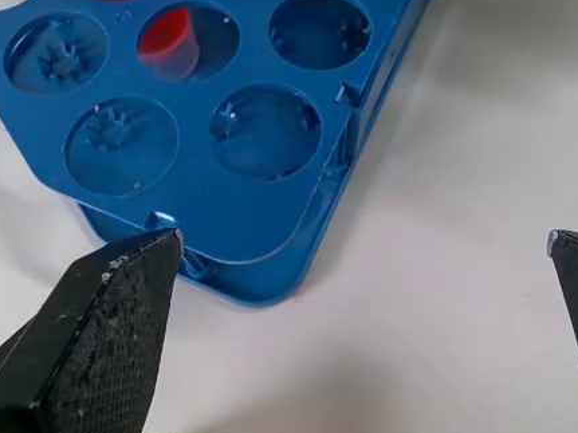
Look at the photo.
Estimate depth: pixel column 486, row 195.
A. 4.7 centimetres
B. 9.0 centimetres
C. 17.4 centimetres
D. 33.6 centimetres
C
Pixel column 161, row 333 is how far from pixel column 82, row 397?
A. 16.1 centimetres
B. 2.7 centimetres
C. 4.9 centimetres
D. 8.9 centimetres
B
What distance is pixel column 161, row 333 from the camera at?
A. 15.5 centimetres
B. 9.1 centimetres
B
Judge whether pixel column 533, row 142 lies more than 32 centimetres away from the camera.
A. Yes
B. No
B
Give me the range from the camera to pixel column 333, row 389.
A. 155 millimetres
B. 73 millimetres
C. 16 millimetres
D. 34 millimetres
A
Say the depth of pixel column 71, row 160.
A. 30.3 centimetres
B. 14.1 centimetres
B
